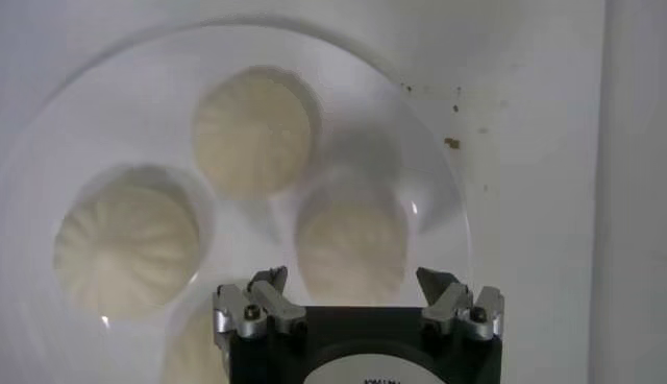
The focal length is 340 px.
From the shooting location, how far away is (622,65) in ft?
1.048

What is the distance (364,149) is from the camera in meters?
0.257

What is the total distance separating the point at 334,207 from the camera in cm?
25.4

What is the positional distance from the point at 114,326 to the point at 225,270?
3.03 inches

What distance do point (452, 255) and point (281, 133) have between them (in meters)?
0.160

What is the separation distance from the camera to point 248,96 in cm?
23.6

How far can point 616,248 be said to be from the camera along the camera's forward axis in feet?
1.032

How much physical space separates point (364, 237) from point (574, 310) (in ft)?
0.699

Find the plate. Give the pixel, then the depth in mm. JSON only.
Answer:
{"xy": [438, 157], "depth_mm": 261}

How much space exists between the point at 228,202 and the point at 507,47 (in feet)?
0.878

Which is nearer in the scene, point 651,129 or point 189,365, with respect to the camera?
point 189,365

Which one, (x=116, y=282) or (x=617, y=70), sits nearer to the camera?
(x=116, y=282)

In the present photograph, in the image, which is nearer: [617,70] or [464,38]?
[464,38]

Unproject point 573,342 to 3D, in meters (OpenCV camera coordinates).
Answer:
(0.213, 0.135, 0.305)

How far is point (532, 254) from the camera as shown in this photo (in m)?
0.298

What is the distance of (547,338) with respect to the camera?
300mm

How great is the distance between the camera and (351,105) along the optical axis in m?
0.251

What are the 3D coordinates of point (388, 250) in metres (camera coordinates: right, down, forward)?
(0.039, 0.044, 0.261)
